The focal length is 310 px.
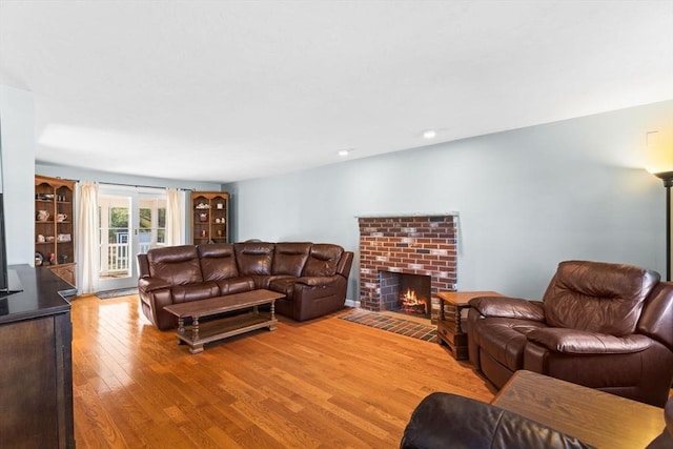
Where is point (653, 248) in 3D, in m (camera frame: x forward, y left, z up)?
(2.65, -2.67, -0.20)

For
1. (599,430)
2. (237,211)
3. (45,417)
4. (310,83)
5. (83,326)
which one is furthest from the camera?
(237,211)

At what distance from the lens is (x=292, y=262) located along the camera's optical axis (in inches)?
197

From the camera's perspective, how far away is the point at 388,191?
14.5ft

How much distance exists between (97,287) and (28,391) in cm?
544

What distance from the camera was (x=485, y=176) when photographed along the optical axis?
140 inches

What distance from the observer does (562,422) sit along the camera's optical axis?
108cm

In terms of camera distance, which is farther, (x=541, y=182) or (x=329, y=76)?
(x=541, y=182)

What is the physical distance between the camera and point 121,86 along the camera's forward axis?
228cm

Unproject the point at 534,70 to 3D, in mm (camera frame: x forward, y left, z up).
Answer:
(2080, -1313, 1017)

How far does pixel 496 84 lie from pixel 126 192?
6511 mm

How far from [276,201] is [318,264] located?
1989mm

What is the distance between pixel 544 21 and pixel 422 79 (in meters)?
0.76

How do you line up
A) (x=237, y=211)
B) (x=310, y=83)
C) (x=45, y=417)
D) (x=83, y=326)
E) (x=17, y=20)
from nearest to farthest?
1. (x=45, y=417)
2. (x=17, y=20)
3. (x=310, y=83)
4. (x=83, y=326)
5. (x=237, y=211)

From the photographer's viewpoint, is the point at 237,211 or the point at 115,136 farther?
the point at 237,211

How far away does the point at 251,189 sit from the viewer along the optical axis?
6785mm

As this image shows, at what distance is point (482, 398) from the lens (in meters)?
2.24

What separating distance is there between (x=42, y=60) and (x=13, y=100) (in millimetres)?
661

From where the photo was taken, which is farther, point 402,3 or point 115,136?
point 115,136

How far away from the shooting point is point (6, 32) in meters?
1.62

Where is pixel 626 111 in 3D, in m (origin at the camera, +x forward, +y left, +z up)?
(2.77, -2.55, 0.99)

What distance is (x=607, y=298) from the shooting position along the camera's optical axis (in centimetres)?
233

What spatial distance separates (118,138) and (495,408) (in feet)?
14.1
